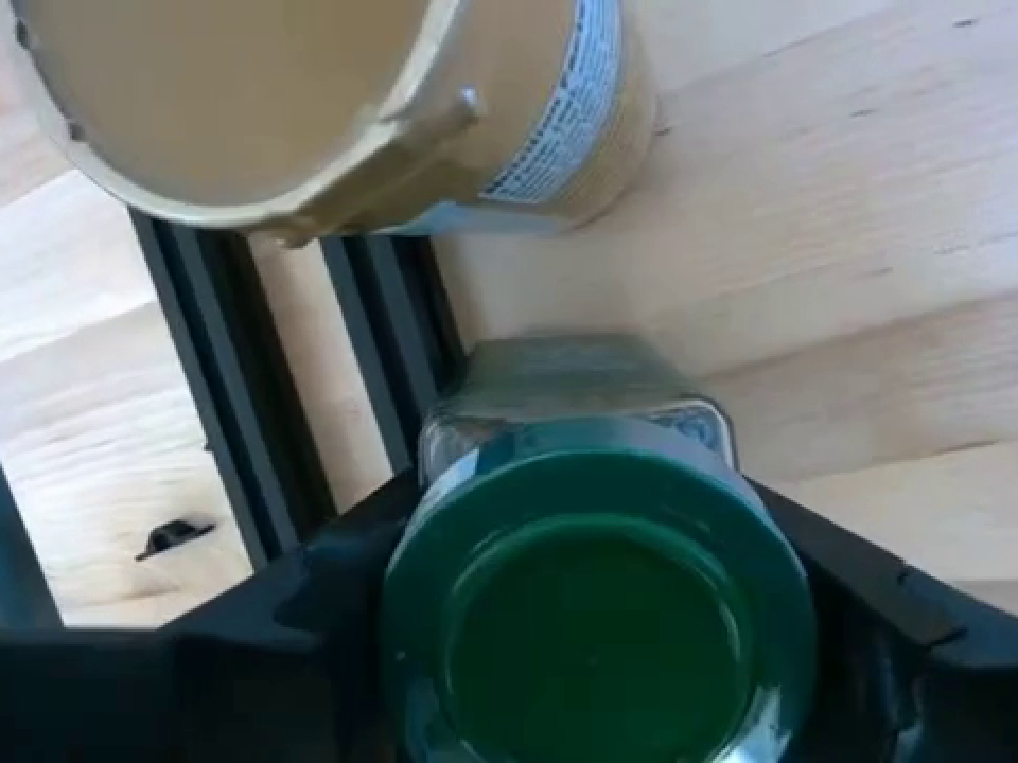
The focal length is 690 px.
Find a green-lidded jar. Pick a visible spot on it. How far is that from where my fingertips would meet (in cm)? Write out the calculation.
Where the fingertips would meet: pixel (559, 509), depth ≈ 11.0 cm
Green-lidded jar: pixel (601, 617), depth ≈ 7.0 cm
Forward = object depth - fingertip depth = 7.0 - 11.0 = -4.0 cm
Right of the fingertips ≈ 0.1 cm
Down from the fingertips ≈ 0.4 cm
Straight-line distance = √(forward² + right² + down²) = √((-4.0)² + 0.1² + 0.4²) = 4.0 cm
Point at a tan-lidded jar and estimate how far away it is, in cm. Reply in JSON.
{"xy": [304, 119], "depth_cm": 6.7}
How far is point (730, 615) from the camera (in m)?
0.069
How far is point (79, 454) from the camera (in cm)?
25.1
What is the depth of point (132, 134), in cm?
7.3
